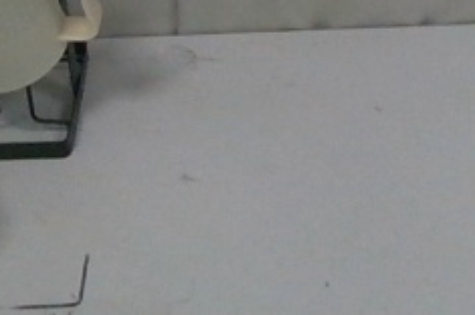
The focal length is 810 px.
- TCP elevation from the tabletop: 259 millimetres
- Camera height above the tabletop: 329 millimetres
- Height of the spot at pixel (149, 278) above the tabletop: 0 millimetres
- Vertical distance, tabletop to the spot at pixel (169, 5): 32 millimetres
